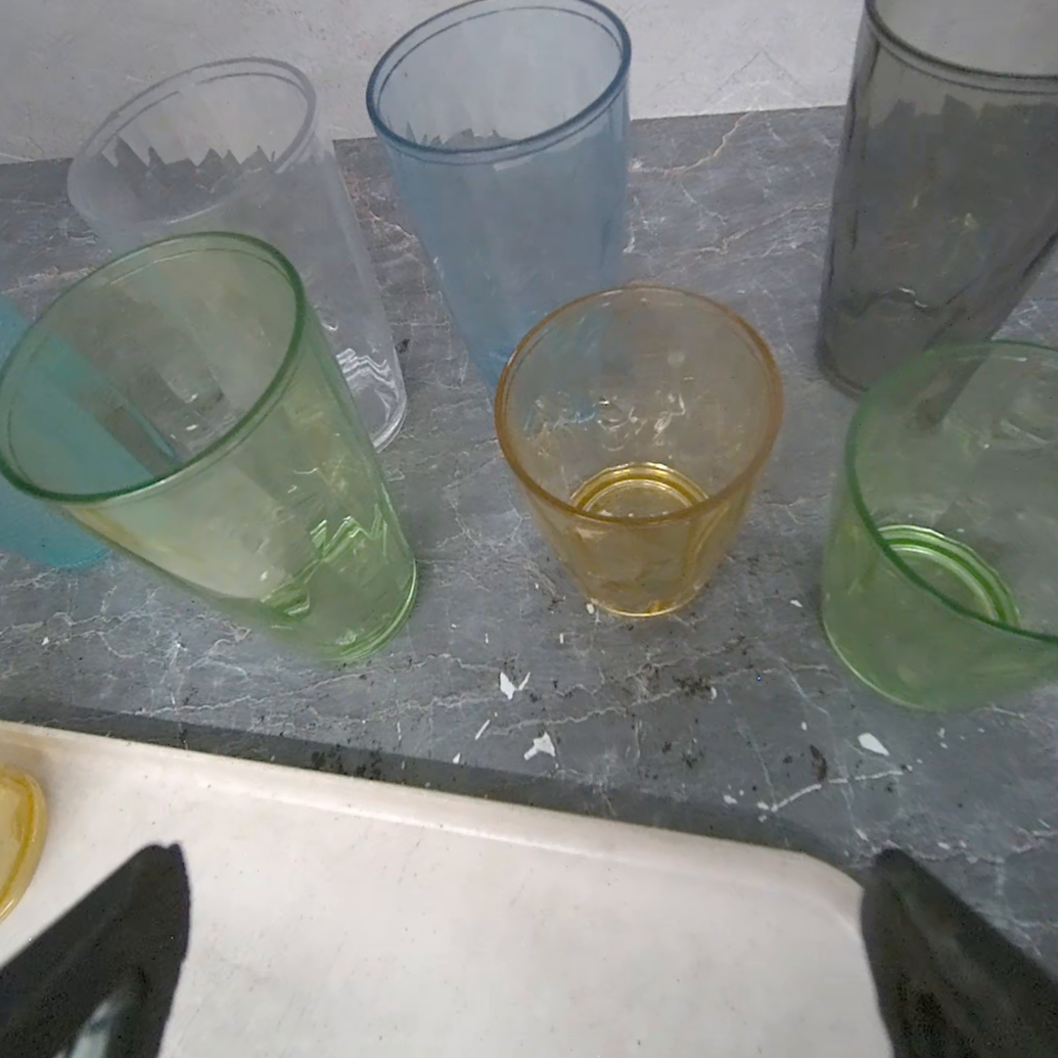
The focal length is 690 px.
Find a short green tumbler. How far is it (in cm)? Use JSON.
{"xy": [133, 379], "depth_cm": 20.3}
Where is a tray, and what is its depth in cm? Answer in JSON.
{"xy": [433, 941], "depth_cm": 21.8}
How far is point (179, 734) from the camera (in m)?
0.270
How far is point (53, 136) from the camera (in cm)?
52.2
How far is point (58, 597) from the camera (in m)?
0.312
